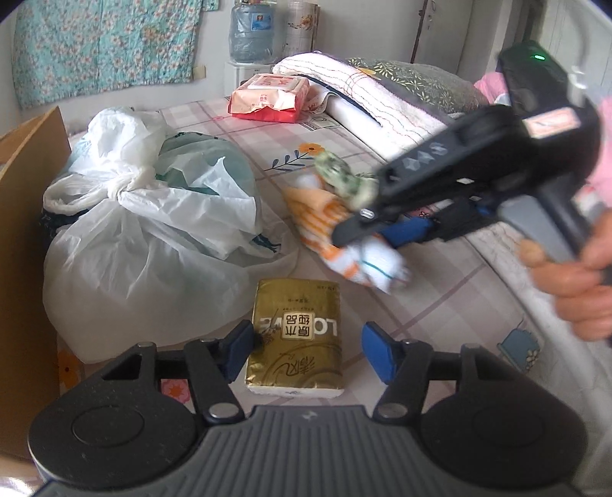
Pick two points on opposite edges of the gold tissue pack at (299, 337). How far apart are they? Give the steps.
True size ≈ 4.5 cm
Edge pixels: (261, 337), (340, 338)
Apparent size = √((340 - 261)² + (338 - 337)²) = 79 px
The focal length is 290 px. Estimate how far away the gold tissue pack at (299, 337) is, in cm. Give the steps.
Distance from the camera = focal length × true size / apparent size = 290 × 4.5 / 79 = 16.5 cm
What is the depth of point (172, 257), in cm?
15.4
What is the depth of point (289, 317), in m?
0.17
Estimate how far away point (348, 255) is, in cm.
19.8
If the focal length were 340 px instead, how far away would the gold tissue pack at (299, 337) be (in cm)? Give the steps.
Distance from the camera = focal length × true size / apparent size = 340 × 4.5 / 79 = 19.4 cm
